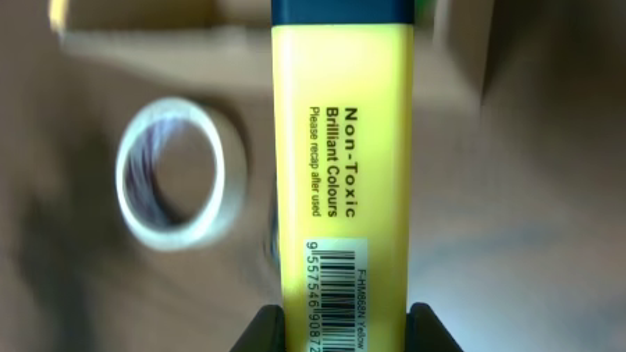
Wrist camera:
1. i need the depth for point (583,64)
20.9 cm.
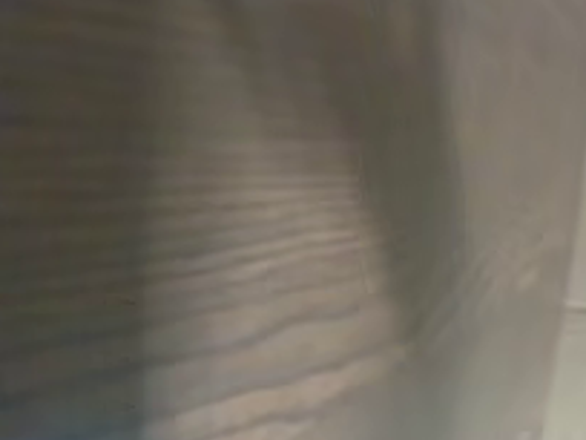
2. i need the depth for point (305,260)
40.9 cm.
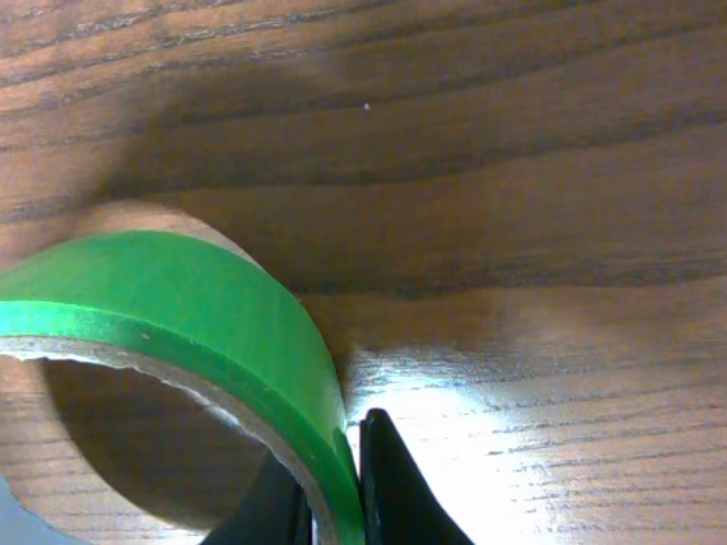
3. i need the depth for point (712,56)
9.7 cm.
